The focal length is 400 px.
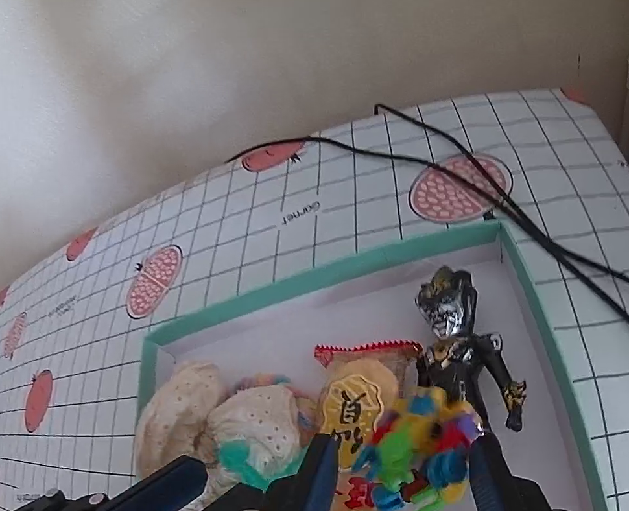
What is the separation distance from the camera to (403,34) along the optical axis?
32.9 cm

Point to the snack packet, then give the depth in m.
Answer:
(357, 408), 0.157 m

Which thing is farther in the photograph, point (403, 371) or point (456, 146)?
point (456, 146)

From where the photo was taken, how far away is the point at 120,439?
0.823 feet

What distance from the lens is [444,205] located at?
0.779ft

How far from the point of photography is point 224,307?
0.230m

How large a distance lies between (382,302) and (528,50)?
0.985 feet

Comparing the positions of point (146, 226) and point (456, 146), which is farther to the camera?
point (146, 226)

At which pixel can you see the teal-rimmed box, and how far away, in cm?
(321,275), 21.3 cm

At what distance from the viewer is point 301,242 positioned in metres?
0.269

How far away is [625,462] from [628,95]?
1.135 ft

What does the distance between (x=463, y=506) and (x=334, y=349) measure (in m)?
0.097

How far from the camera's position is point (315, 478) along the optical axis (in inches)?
3.22

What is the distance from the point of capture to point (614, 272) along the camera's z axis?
0.544ft

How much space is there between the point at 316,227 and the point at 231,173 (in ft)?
0.433

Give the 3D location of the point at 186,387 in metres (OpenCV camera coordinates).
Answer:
(-0.064, 0.060, 0.180)

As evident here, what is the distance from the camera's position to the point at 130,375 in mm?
278

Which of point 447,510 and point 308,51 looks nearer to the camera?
point 447,510

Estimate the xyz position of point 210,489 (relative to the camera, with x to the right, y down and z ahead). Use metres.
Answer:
(-0.054, 0.104, 0.158)
